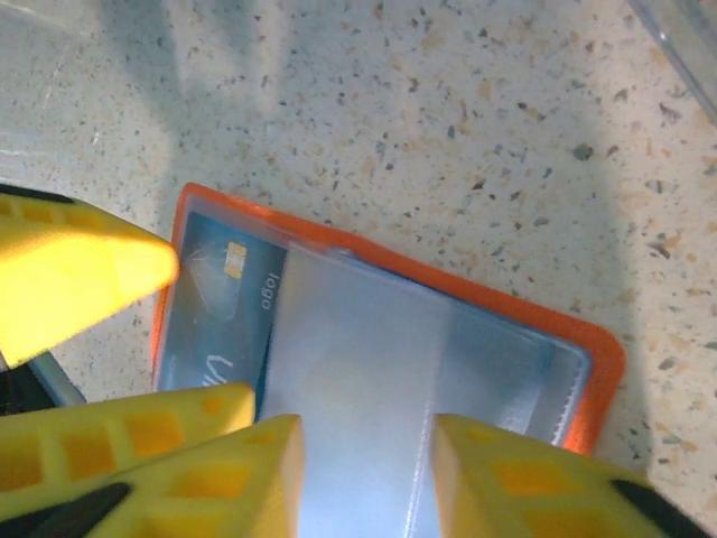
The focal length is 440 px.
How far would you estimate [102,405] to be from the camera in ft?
0.28

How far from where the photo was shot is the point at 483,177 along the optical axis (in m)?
0.10

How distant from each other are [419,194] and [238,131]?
0.258 ft

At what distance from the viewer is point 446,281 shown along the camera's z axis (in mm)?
108

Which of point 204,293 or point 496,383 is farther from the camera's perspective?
point 204,293

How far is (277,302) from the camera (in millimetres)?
129

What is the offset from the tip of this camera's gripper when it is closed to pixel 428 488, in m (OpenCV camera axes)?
(0.015, 0.017, 0.011)

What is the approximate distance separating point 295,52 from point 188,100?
5.9cm

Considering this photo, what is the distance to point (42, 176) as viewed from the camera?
270 millimetres

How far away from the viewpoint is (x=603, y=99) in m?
0.09

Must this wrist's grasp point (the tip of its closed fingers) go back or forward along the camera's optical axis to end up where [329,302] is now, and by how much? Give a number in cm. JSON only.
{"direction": "forward", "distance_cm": 2.5}

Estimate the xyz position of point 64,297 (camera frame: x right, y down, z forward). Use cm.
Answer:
(-9.4, 0.8, 13.8)

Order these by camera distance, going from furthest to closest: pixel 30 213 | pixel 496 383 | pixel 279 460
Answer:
pixel 30 213 → pixel 496 383 → pixel 279 460

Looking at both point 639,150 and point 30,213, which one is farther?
point 30,213

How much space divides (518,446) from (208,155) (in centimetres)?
14.6

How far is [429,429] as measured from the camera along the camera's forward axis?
104mm

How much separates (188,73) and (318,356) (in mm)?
128

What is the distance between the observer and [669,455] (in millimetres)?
84

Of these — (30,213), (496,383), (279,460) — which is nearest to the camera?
(279,460)

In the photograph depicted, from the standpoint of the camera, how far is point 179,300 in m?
0.16

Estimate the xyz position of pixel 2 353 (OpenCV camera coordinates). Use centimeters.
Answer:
(-11.2, 2.5, 13.6)

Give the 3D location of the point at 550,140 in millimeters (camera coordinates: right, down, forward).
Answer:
(41, -29, 94)

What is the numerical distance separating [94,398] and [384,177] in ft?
0.71

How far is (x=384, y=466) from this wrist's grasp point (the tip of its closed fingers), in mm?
23

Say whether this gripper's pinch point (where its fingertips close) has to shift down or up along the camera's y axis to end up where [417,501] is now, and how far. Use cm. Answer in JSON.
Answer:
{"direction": "down", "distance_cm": 2.1}

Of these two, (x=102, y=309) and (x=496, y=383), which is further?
(x=102, y=309)

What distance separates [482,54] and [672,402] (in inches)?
3.33
